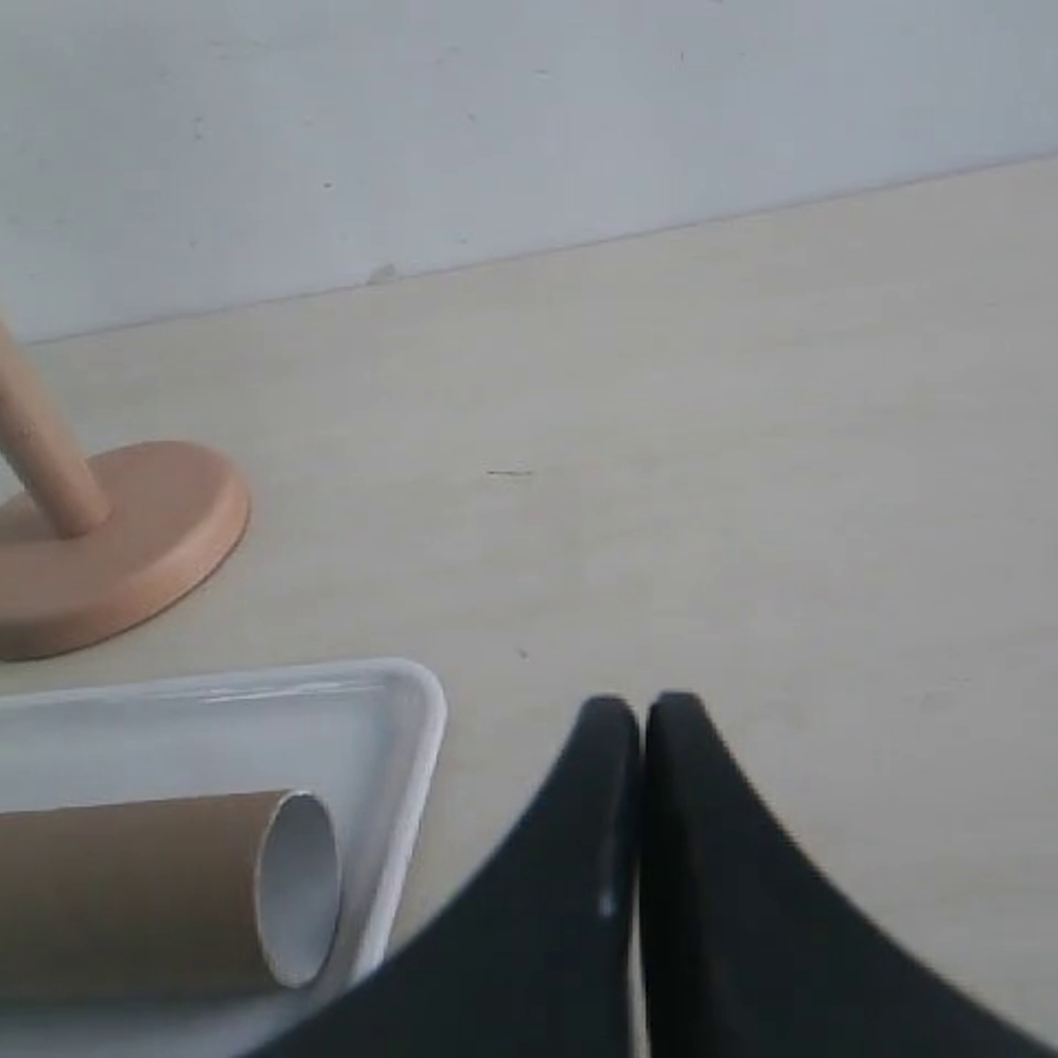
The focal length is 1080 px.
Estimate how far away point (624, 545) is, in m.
0.435
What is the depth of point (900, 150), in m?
0.649
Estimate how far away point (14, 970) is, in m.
0.290
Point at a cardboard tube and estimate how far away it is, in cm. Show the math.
Location: (195, 893)
Edge pixels: (134, 803), (147, 996)
Size in the image = sqrt((147 - 134)**2 + (996 - 803)**2) = 193 px
Actual size ~ 5.0 cm
Distance from the camera = focal length * actual size / size in the image = 1080 * 5.0 / 193 = 28.0 cm
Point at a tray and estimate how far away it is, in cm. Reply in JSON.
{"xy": [347, 732], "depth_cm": 38.3}
